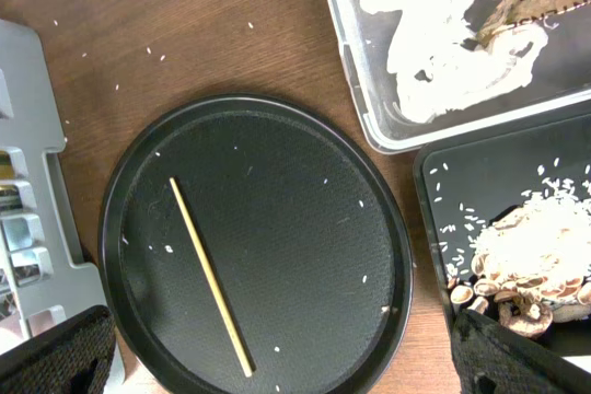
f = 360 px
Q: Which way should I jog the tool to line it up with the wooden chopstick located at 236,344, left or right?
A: left
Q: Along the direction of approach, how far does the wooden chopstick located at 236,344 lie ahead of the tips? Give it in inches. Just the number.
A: 8.8
